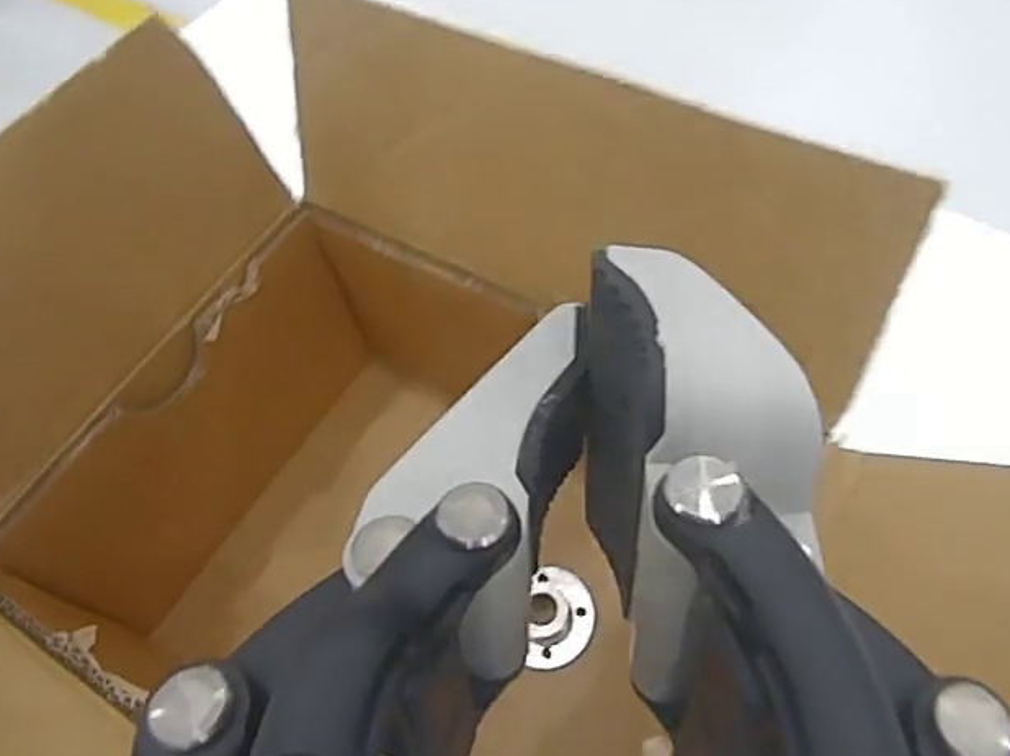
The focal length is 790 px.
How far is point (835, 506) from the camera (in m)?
0.298
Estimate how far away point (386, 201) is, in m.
0.408
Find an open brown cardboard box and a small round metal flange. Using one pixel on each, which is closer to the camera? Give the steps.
Open brown cardboard box: at (496, 129), depth ≈ 35.0 cm
Small round metal flange: at (556, 621), depth ≈ 45.5 cm
Comparison: 35.0 < 45.5
Closer: open brown cardboard box
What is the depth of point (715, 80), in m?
1.612
